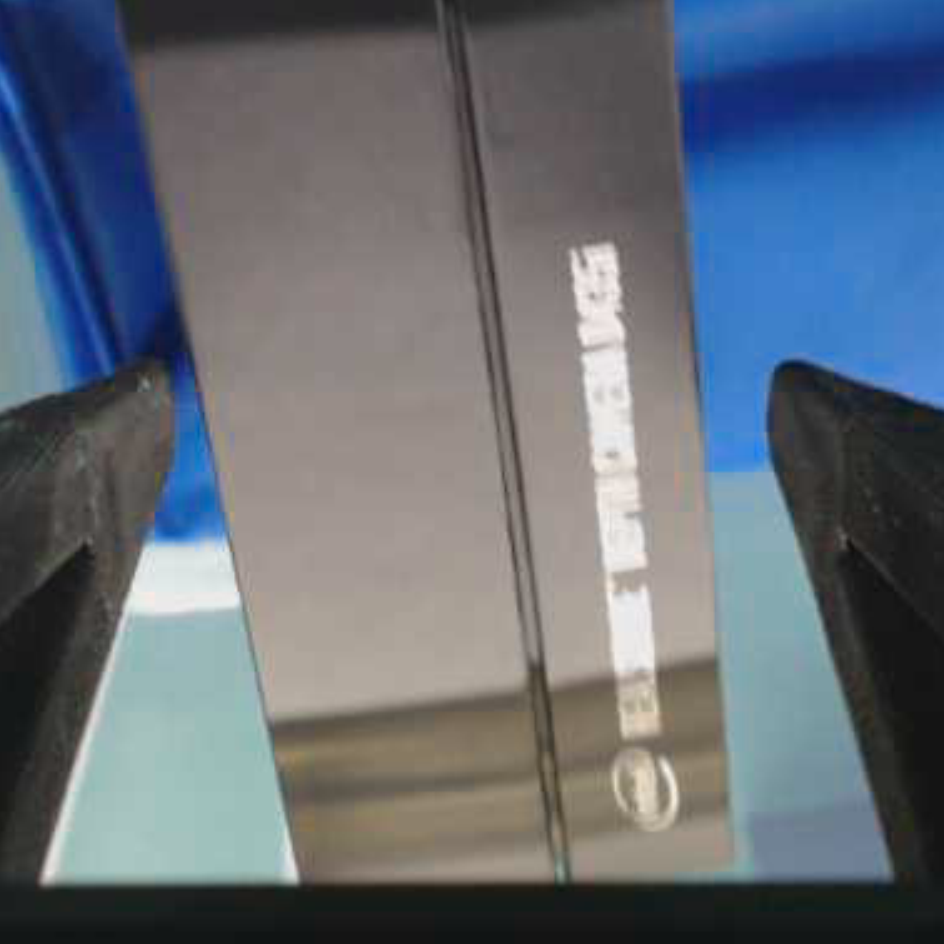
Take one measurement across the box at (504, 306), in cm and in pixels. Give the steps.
Physical size ~ 5.2 cm
Opposite edges: (191, 330), (689, 292)
Apparent size = sqrt((689 - 191)**2 + (330 - 292)**2) = 499 px
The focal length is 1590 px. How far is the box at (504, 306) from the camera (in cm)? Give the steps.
Depth = focal length * physical size / apparent size = 1590 * 5.2 / 499 = 16.6 cm
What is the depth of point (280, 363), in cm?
16.6
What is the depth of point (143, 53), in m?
0.153
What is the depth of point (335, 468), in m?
0.171
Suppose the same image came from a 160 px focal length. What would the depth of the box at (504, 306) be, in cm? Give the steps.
Depth = focal length * physical size / apparent size = 160 * 5.2 / 499 = 1.7 cm
